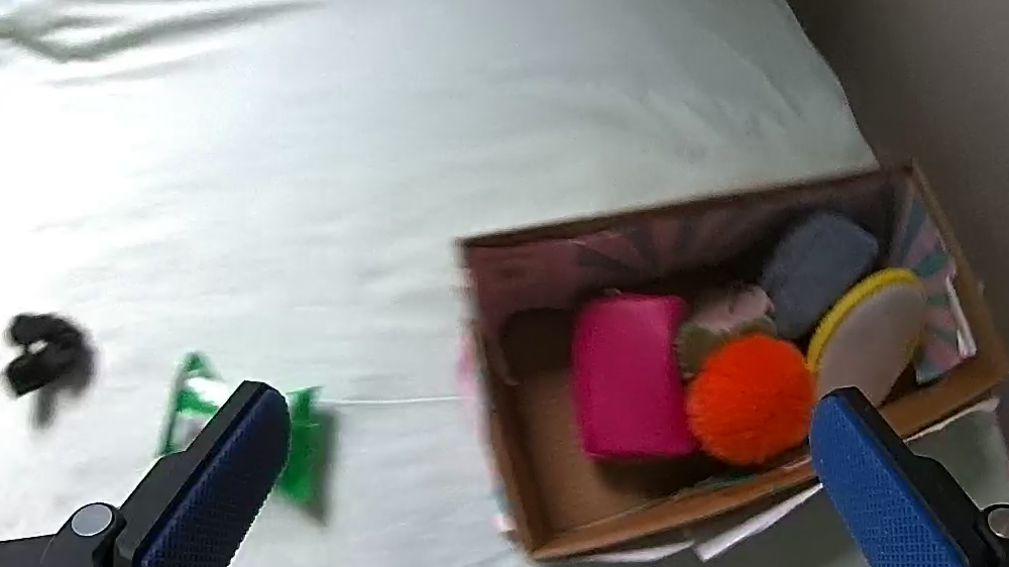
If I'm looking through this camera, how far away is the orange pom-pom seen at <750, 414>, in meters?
Maybe 0.294m.
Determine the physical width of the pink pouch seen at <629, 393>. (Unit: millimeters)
About 63mm, judging by the image.
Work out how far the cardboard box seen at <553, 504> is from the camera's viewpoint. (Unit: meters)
It's about 0.332m away.
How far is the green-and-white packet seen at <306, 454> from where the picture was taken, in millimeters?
About 341mm from the camera.
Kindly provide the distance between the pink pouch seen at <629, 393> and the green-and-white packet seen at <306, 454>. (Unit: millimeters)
About 199mm, straight-line.
